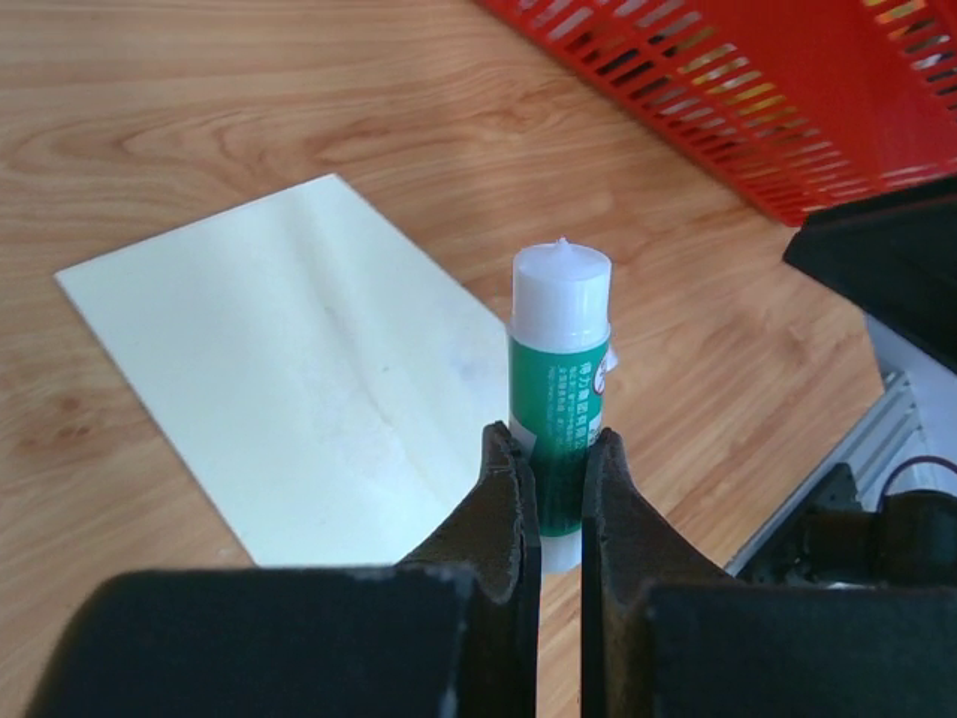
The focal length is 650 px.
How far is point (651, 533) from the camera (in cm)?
8.8
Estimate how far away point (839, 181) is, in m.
0.519
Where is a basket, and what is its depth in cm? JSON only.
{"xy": [833, 100], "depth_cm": 42.4}
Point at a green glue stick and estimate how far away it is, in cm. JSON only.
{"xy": [559, 325], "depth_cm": 11.3}
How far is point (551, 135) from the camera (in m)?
0.437
